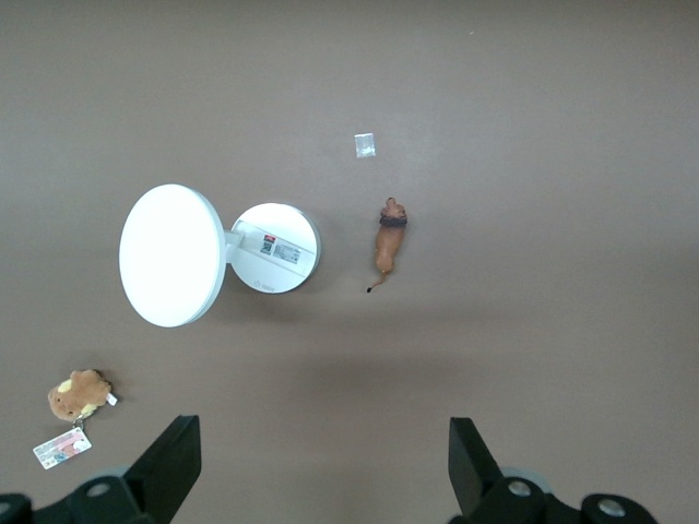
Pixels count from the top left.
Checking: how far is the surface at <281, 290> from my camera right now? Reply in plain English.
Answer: The distance between the camera and the surface at <281, 290> comes out to 54.8 cm.
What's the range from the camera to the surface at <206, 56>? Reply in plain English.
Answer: The photo places the surface at <206, 56> at a depth of 55.6 cm.
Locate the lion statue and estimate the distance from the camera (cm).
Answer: <388, 242>, 51.4 cm
